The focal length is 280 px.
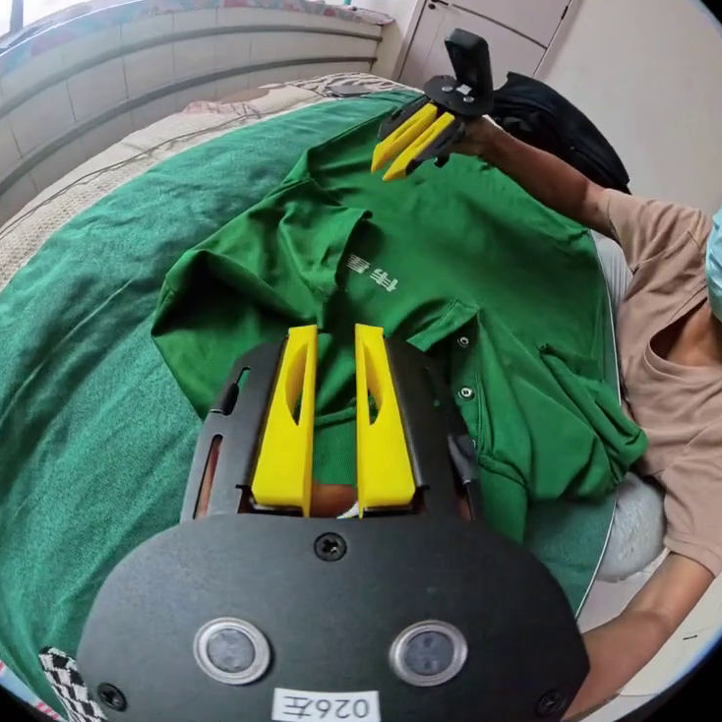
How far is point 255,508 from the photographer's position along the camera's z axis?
0.06m

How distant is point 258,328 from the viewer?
0.23 m

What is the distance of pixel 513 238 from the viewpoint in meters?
0.44

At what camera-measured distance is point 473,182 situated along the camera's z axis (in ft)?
1.59

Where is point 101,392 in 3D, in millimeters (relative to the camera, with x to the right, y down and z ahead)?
(-234, 36, 182)

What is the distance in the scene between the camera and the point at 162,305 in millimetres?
208

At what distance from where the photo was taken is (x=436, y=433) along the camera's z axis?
80mm

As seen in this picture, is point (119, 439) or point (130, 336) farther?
point (130, 336)

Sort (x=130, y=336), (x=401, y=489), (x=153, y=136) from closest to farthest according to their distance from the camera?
(x=401, y=489) < (x=130, y=336) < (x=153, y=136)

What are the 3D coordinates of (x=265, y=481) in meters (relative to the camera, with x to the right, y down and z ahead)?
(-0.024, 0.032, 0.066)

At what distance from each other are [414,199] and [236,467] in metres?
0.46

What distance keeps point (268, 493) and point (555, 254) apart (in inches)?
24.91

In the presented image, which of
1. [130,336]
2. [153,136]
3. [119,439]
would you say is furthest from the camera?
[153,136]

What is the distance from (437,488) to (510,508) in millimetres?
179

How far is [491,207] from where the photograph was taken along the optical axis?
462mm

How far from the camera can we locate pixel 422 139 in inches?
8.26

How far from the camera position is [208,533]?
47mm

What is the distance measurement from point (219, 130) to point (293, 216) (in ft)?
1.13

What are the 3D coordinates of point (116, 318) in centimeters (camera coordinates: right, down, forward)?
(-24.1, -3.7, 20.4)

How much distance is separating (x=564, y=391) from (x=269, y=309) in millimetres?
373

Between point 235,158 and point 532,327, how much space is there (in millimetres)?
501

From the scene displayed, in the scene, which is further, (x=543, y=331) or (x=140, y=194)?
(x=543, y=331)

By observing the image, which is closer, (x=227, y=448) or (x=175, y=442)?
(x=227, y=448)
